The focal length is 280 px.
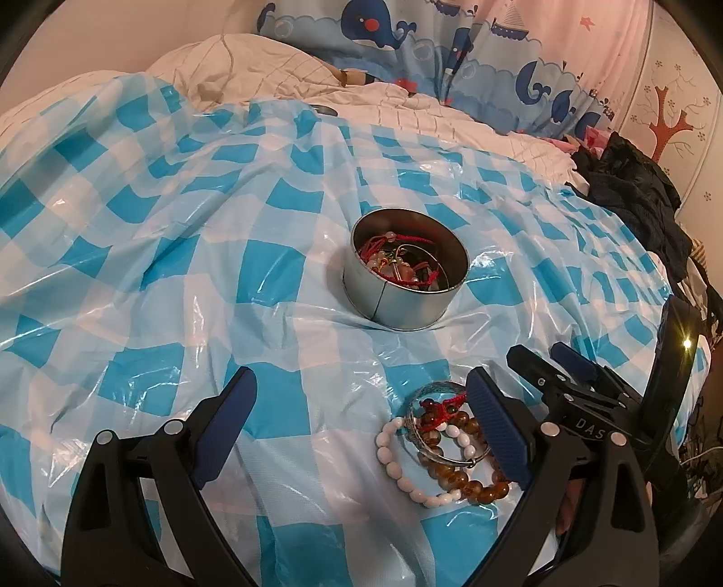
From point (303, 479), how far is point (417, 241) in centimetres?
21.9

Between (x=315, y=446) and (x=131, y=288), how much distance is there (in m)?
0.193

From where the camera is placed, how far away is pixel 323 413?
0.486 ft

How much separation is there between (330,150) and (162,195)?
0.232 metres

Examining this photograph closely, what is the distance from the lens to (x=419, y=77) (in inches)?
31.81

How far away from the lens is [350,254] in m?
0.211

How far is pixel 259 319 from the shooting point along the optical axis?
0.650 ft

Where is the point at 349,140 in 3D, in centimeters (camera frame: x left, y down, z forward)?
(1.9, -30.1, 48.7)

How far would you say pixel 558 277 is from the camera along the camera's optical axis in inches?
10.87

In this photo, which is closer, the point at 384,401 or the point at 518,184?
the point at 384,401

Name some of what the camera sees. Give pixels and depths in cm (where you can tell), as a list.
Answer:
- round metal tin (401, 281)
- white bead strand (398, 470)
- amber-brown bead strand (470, 483)
- silver bangle (433, 440)
- blue-and-white checked plastic sheet (180, 252): 20.3 cm

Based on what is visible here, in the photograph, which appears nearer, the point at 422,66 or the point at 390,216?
the point at 390,216

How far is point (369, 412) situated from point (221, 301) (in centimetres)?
13.1

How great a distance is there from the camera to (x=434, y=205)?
341 mm

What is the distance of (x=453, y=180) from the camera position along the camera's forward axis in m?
0.432

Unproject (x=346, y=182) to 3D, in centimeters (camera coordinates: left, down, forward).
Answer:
(1.6, -13.6, 32.2)

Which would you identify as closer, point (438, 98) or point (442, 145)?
point (442, 145)

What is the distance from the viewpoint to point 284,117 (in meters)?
0.412
